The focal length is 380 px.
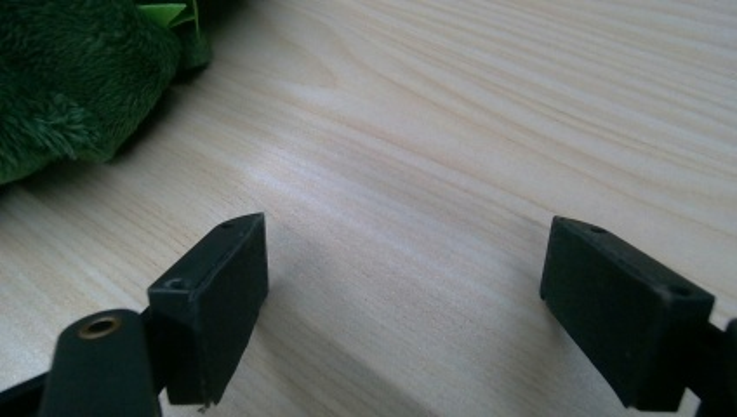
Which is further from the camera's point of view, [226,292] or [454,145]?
[454,145]

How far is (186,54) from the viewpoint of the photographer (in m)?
0.14

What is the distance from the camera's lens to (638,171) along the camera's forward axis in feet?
0.41

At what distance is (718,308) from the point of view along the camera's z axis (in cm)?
10.1

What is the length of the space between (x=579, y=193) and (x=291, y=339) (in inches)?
3.85

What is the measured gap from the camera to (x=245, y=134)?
13.1 centimetres

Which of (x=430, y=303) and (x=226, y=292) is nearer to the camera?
(x=226, y=292)

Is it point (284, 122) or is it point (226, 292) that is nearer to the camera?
point (226, 292)

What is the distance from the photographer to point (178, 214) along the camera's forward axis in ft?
0.38

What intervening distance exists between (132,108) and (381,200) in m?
0.08

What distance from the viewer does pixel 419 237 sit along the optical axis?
112 millimetres

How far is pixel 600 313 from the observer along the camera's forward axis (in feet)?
0.23

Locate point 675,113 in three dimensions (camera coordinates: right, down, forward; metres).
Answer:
(0.111, -0.034, 0.135)

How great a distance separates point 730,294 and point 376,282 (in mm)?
97

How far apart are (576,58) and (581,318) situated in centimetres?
11.7

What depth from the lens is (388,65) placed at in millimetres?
148

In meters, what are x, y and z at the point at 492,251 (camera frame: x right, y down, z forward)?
(0.036, 0.012, 0.110)

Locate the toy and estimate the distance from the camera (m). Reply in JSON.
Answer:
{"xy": [70, 79], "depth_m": 0.104}
